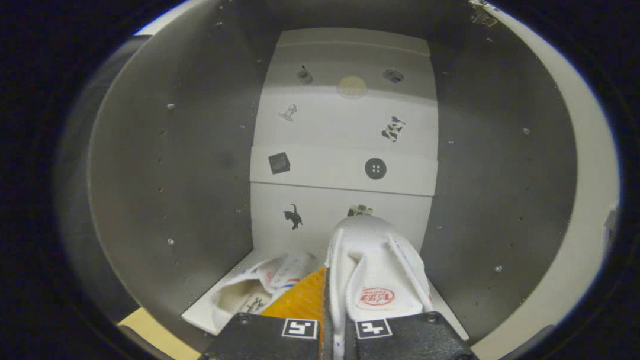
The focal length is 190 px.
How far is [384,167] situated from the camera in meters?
0.327

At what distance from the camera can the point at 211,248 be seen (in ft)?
0.757

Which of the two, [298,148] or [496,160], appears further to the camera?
[298,148]

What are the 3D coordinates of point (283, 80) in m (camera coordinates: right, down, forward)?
(-0.077, -0.237, 0.347)

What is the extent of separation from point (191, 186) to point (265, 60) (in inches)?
12.73

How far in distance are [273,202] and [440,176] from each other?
1.023ft

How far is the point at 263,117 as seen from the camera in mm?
352

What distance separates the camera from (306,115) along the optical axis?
0.343m

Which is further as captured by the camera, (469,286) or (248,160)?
(248,160)

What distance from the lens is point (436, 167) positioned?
31.4 centimetres

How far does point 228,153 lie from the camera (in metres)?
0.278

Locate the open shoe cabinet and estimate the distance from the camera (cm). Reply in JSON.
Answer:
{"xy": [186, 154], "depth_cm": 18.6}

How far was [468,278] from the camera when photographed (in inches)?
6.38

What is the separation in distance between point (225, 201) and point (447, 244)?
1.176 feet

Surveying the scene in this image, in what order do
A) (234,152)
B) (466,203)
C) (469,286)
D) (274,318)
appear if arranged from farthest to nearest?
(234,152), (466,203), (469,286), (274,318)

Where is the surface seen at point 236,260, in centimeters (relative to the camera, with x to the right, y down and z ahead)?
(-15.4, 16.0, 29.8)

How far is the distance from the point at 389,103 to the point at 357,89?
0.068m

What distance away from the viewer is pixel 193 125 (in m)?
0.191
